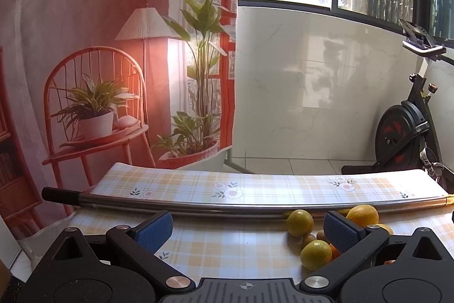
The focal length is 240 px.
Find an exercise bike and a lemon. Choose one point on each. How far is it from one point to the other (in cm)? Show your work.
Exercise bike: pixel (406, 135), depth ≈ 109.1 cm
Lemon: pixel (299, 222), depth ≈ 37.2 cm
Offset across the image ≈ 82.8 cm
Depth offset = 109.1 − 37.2 = 71.9 cm
Distance = √(offset across the image² + depth offset²) = √(82.8² + 71.9²) = 109.7 cm
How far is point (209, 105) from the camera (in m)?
1.119
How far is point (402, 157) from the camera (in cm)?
114.1
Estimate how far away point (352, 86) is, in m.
1.396
